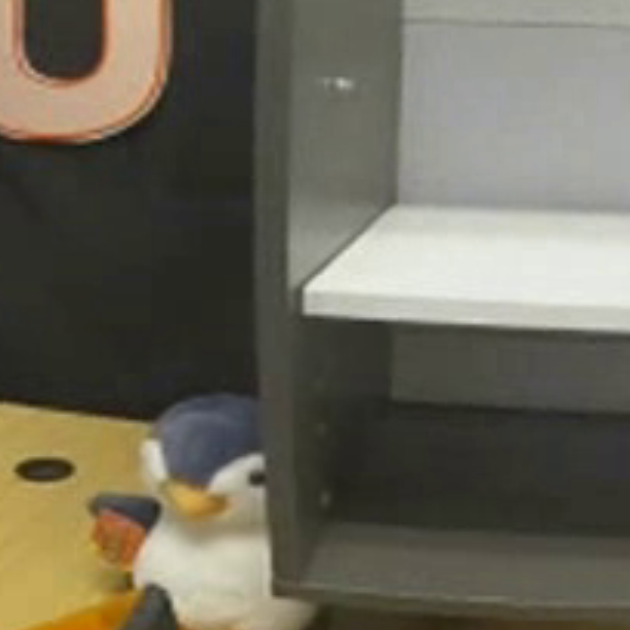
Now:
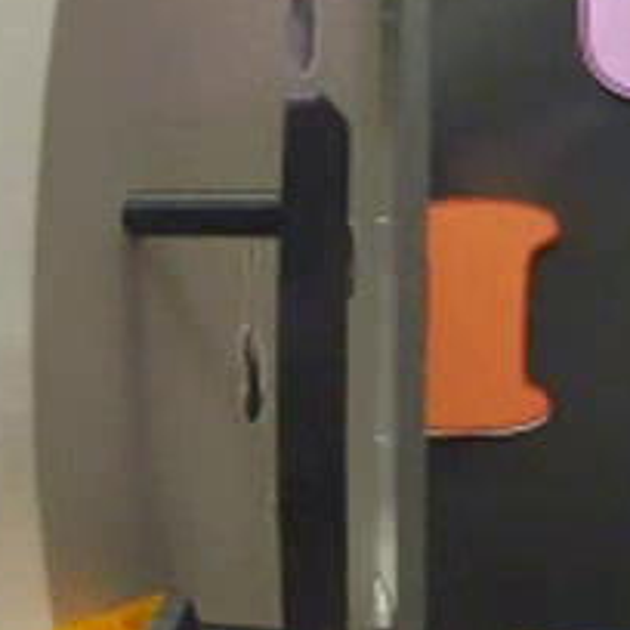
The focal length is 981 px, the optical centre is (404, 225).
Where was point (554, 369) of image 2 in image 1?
out of view
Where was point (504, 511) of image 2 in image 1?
out of view
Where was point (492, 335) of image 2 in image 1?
out of view
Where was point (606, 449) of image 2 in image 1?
out of view
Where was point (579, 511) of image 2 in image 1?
out of view
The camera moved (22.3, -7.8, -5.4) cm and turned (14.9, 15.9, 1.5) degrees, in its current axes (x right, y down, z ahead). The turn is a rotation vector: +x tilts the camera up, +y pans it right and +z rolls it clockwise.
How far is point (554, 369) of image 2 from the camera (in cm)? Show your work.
Match in image 1: out of view, so can't triangulate
Depth by eye ≈ 111.6 cm
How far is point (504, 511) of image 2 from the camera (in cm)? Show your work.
Match in image 1: out of view, so can't triangulate
Depth by eye ≈ 109.0 cm
